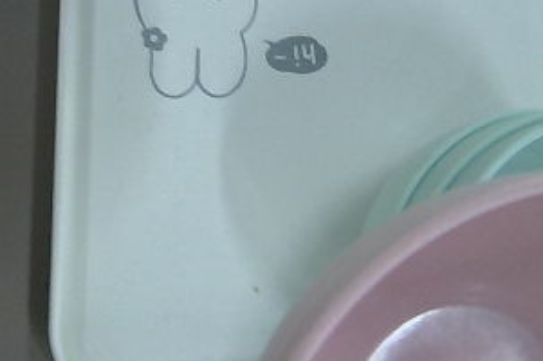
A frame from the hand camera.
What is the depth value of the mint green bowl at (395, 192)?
320 millimetres
